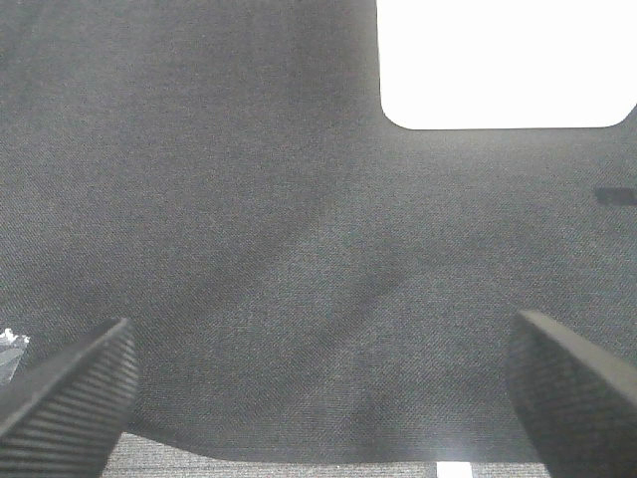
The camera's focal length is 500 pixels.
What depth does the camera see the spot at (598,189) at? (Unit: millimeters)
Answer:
401 millimeters
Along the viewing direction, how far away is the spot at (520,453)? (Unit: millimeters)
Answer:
299 millimeters
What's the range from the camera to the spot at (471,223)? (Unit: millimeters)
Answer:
389 millimeters
